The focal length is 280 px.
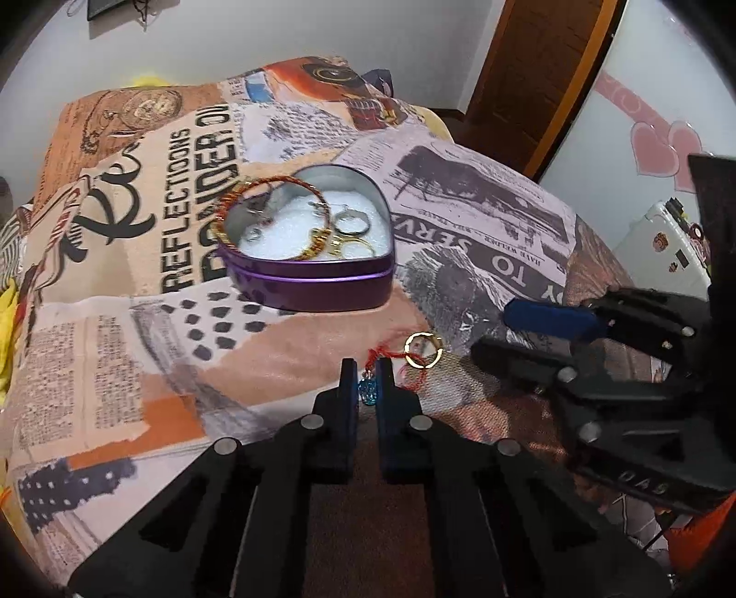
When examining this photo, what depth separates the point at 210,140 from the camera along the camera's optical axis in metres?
0.220

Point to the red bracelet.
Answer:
(416, 357)

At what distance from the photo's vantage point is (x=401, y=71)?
4.351 ft

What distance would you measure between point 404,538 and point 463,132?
2.203 meters

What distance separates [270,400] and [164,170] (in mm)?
234

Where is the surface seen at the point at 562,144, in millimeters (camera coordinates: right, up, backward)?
(790, 621, -825)

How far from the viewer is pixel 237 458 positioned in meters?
0.061

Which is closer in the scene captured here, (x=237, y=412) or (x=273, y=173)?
(x=237, y=412)

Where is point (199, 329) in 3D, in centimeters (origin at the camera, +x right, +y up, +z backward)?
(-9.1, -1.8, -13.1)

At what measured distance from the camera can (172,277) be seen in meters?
0.148

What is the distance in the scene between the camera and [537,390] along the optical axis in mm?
94

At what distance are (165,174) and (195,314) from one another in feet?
0.531

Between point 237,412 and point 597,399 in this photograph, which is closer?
point 597,399

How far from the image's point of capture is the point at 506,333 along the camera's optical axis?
148mm

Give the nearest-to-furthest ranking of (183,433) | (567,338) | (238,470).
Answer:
(238,470), (183,433), (567,338)

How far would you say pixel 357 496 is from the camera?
3.67 inches

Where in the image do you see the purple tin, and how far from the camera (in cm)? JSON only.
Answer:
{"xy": [322, 290], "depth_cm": 13.2}

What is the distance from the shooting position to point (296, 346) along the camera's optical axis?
133mm
